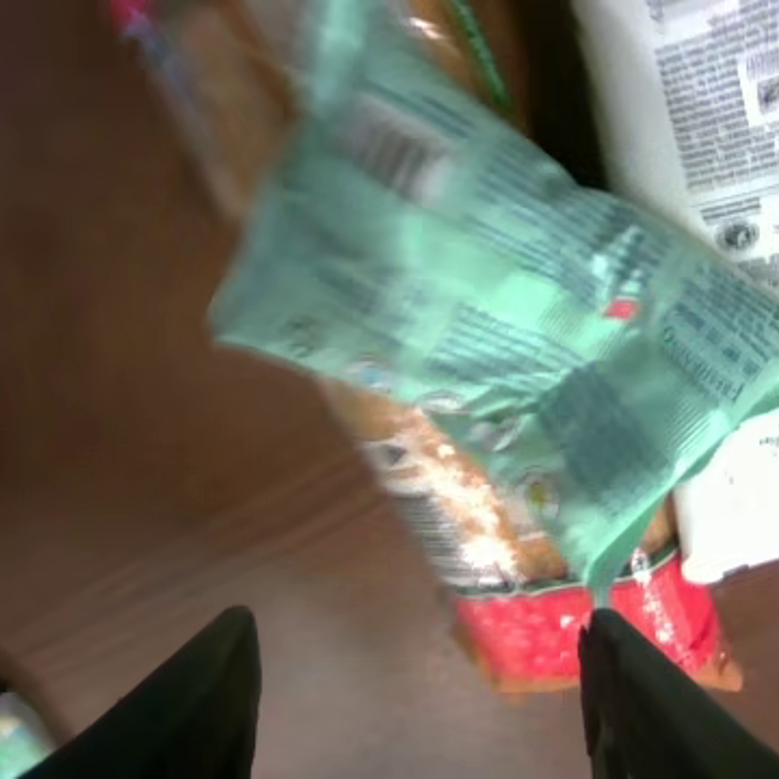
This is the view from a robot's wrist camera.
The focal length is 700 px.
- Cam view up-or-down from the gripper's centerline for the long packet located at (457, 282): up
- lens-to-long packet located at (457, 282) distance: 14 centimeters
